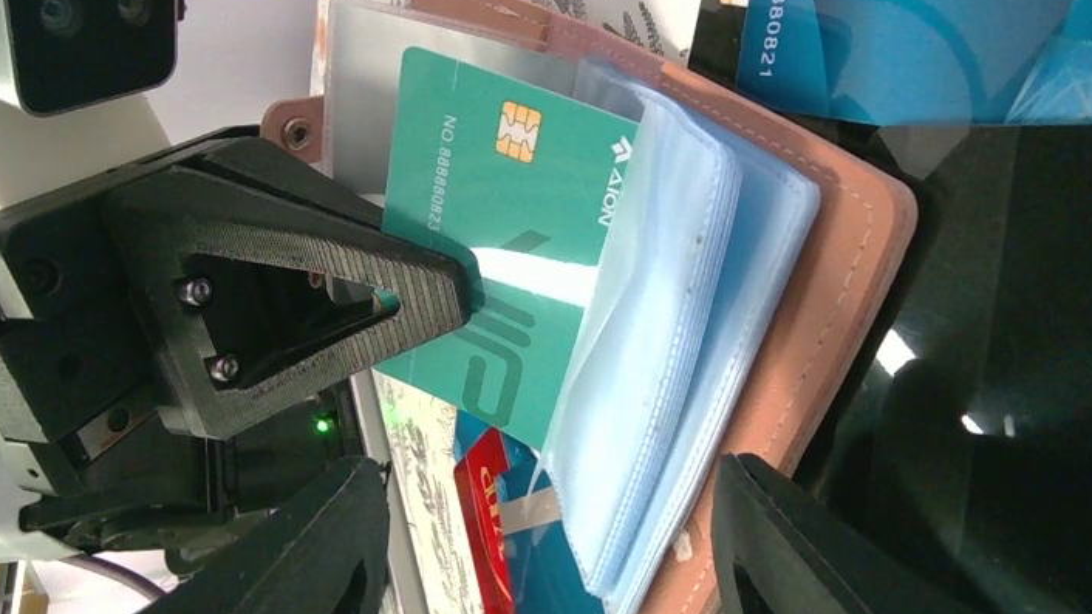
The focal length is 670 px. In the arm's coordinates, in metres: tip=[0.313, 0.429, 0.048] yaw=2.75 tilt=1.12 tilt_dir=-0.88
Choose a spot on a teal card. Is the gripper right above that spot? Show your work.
Teal card: at (511, 155)
Spot straight below the gripper: (703, 462)
Offset right in the picture: about -0.039 m
Offset up in the picture: about 0.054 m
Picture right, in the arm's axes = (cos(yaw), sin(yaw)) = (cos(2.75), sin(2.75)) = (-0.924, 0.382)
Picture up, in the arm's axes = (-sin(yaw), cos(yaw)) = (-0.382, -0.924)
Move = offset right * picture right + offset up * picture up = -0.039 * (-0.924, 0.382) + 0.054 * (-0.382, -0.924) = (0.015, -0.065) m
Goal = tip + move = (0.313, 0.429) + (0.015, -0.065) = (0.328, 0.364) m
Length of the move = sqrt(0.015^2 + (-0.065)^2) = 0.067 m
Lined up (within 0.02 m)? 0.067 >= 0.02, so no
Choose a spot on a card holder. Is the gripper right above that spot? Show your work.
Card holder: at (862, 229)
Spot straight below the gripper: (703, 462)
Offset right in the picture: about 0.027 m
Offset up in the picture: about 0.037 m
Picture right, in the arm's axes = (cos(yaw), sin(yaw)) = (cos(2.75), sin(2.75)) = (-0.924, 0.382)
Picture up, in the arm's axes = (-sin(yaw), cos(yaw)) = (-0.382, -0.924)
Move = offset right * picture right + offset up * picture up = 0.027 * (-0.924, 0.382) + 0.037 * (-0.382, -0.924) = (-0.039, -0.024) m
Goal = tip + move = (0.313, 0.429) + (-0.039, -0.024) = (0.274, 0.405) m
Length of the move = sqrt((-0.039)^2 + (-0.024)^2) = 0.046 m
Lined up (within 0.02 m)? 0.046 >= 0.02, so no
